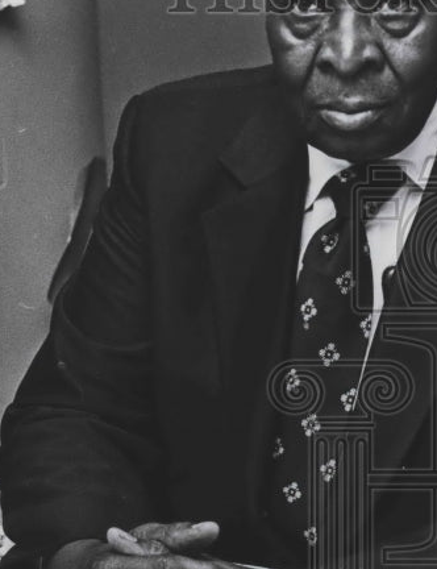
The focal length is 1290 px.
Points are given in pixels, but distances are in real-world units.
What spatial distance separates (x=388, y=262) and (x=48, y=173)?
1.11 ft

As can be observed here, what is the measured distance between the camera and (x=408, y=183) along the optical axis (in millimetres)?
1210

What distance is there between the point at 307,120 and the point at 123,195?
0.65ft

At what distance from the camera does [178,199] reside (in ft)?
4.21

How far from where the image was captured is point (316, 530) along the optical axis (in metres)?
1.19

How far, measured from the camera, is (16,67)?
1278 mm

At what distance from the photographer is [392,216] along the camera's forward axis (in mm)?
1212

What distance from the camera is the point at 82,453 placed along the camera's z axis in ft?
4.10

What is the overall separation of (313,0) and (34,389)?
1.47 feet

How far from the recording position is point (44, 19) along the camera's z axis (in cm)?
130

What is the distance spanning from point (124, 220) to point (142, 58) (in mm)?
156

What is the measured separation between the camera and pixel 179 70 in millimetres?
1254

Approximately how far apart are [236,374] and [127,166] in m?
0.23

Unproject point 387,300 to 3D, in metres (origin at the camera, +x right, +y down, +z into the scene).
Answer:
(0.16, 0.02, 1.20)

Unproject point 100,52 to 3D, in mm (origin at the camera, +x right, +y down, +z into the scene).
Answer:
(-113, -224, 1283)

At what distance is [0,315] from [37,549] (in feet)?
0.75

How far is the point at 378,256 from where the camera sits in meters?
1.21

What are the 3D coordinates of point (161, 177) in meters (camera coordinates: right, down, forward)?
(-0.06, -0.10, 1.29)
